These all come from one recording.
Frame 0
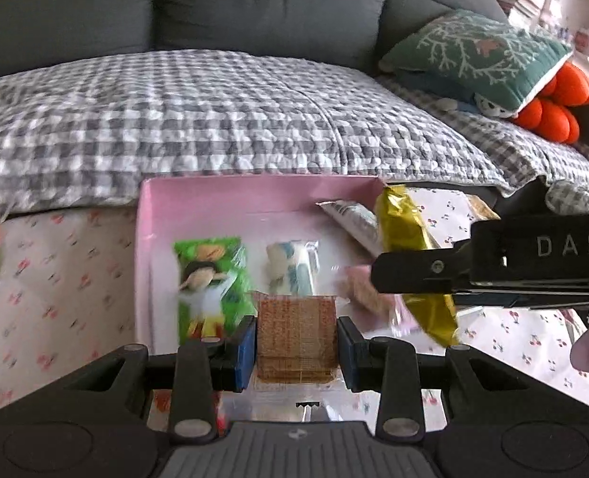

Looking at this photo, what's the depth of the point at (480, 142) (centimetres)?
Roughly 60.4 cm from the viewpoint.
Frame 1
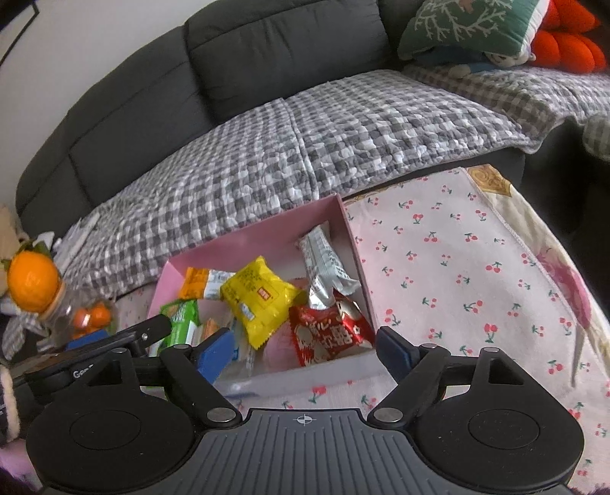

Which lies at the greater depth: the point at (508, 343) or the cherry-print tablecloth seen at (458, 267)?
The cherry-print tablecloth seen at (458, 267).
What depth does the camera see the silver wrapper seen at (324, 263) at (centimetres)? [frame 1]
That's 24.0 cm.
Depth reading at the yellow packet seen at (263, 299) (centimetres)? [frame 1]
24.4 cm from the camera.
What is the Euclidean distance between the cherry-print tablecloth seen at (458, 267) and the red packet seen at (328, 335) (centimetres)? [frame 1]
About 14.7 cm, straight-line.
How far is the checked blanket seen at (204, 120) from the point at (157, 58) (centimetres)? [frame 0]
Just about 36.8 cm.
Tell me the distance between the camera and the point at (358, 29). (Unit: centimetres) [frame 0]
78.4 cm, roughly.
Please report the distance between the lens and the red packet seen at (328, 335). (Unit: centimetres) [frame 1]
Approximately 18.8 cm.
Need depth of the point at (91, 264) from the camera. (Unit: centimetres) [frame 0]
That's 27.1 cm.
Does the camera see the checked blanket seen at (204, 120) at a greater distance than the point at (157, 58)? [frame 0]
no
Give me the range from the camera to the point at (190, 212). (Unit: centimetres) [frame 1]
Its depth is about 39.3 cm.
